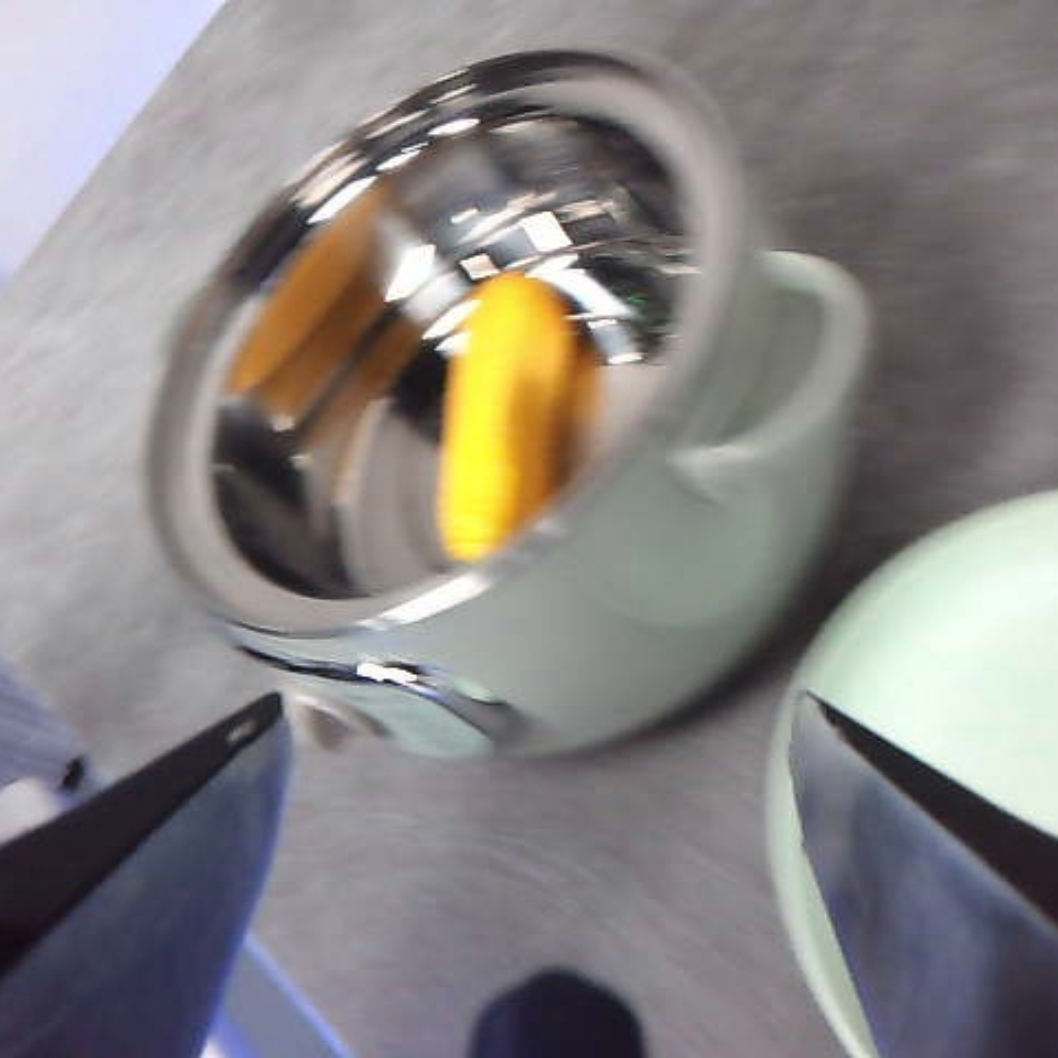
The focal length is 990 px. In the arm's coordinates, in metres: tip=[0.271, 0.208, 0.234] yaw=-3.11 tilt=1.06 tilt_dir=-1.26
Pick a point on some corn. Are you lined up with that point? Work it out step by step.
Corn: at (501, 419)
Spot straight below the gripper: (868, 1013)
Offset right in the image ≈ -0.081 m
Offset up in the image ≈ 0.191 m
Image right, in the arm's axes = (cos(yaw), sin(yaw)) = (cos(-3.11), sin(-3.11)) = (-1.000, -0.032)
Image up, in the arm's axes = (-sin(yaw), cos(yaw)) = (0.032, -1.000)
Move = offset right × image right + offset up × image up = -0.081 × (-1.000, -0.032) + 0.191 × (0.032, -1.000) = (0.087, -0.188) m
Goal = tip + move = (0.271, 0.208) + (0.087, -0.188) = (0.358, 0.020) m
Length of the move = √(0.087² + (-0.188)²) = 0.207 m
Lined up (within 0.02 m)? 0.207 ≥ 0.02, so no
